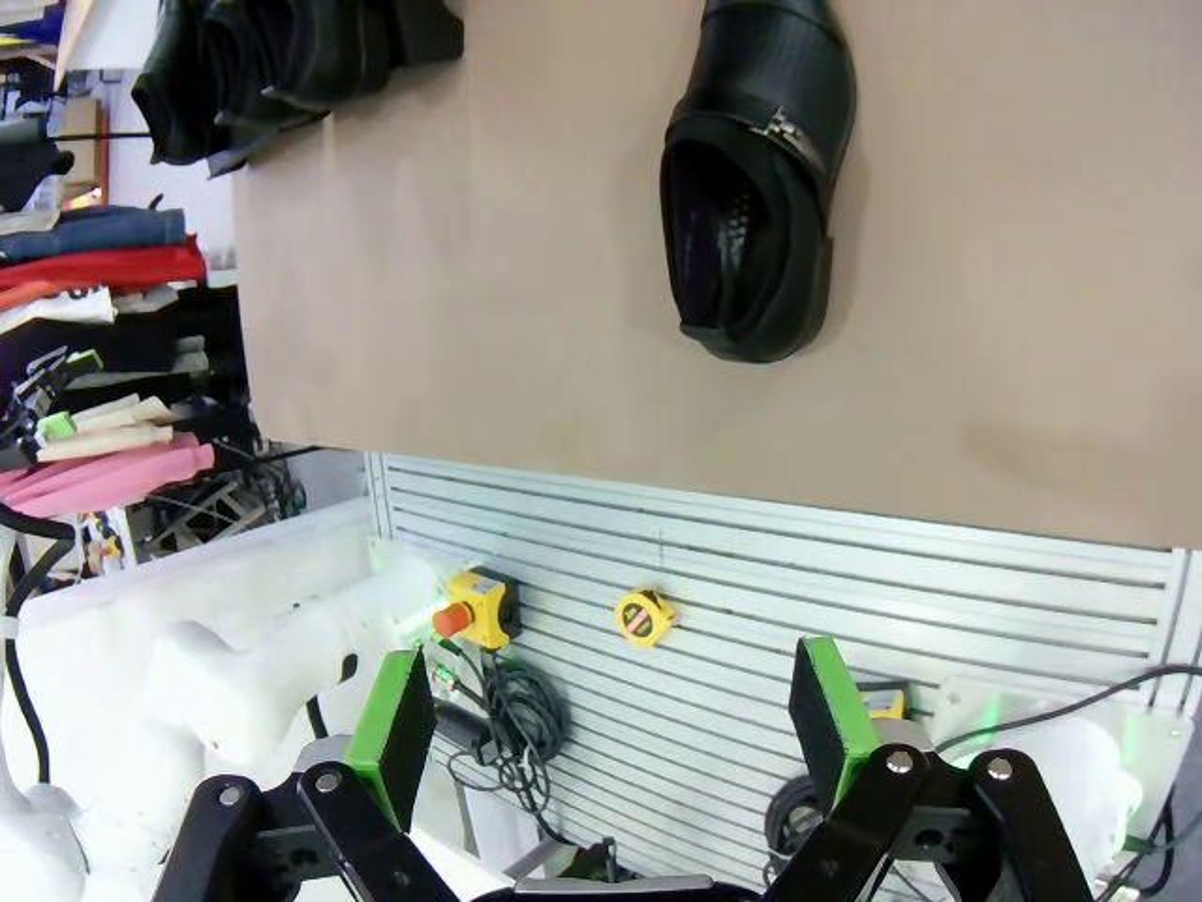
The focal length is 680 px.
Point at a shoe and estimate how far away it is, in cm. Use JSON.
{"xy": [765, 113], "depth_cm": 31.3}
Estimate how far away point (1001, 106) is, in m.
0.298
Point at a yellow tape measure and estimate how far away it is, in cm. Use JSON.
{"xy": [645, 615], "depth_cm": 69.9}
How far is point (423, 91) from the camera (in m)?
0.561
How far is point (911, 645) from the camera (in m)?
0.540
